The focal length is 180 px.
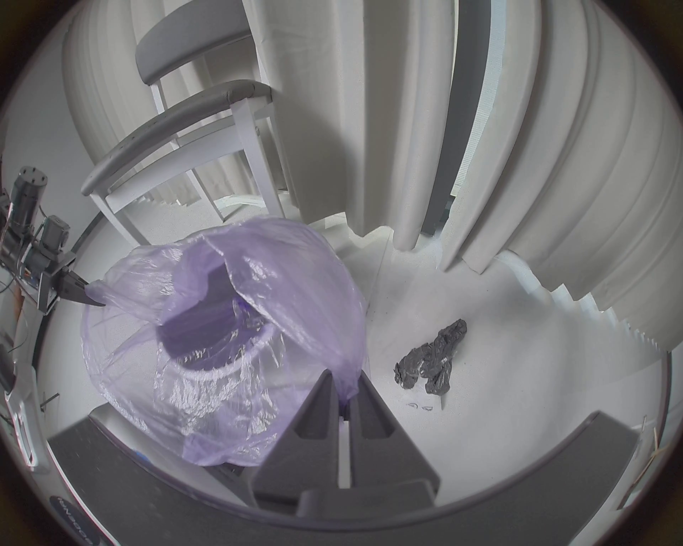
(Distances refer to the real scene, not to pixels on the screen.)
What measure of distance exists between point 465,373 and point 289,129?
687 millimetres

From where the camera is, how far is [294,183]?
0.47m

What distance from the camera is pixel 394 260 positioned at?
53.1 cm

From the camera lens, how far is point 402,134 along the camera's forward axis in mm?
323

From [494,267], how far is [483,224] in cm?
21.7

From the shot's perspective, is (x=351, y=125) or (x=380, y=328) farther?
(x=380, y=328)

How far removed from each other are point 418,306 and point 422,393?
20.7 centimetres

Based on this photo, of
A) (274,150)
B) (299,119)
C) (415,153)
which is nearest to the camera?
(415,153)

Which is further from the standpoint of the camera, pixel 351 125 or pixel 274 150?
pixel 274 150

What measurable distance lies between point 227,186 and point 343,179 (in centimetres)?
57.0

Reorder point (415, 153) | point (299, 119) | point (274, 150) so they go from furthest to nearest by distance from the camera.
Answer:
point (274, 150) > point (299, 119) > point (415, 153)

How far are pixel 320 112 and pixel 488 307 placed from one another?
2.131ft

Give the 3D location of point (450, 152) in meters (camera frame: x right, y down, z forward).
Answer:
(0.263, -0.291, 0.353)

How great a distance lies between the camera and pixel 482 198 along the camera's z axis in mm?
263

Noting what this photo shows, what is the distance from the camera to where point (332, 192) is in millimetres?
525

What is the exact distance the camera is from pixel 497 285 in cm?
44.9

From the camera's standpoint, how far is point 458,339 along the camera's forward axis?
0.24 metres

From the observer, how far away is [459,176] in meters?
0.41

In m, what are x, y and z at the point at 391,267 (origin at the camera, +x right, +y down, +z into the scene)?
(0.144, -0.017, 0.516)

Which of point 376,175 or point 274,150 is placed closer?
point 376,175

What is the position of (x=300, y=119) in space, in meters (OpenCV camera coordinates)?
(-0.095, -0.355, 0.343)

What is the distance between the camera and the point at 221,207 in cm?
74.5

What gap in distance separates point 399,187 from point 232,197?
745 millimetres
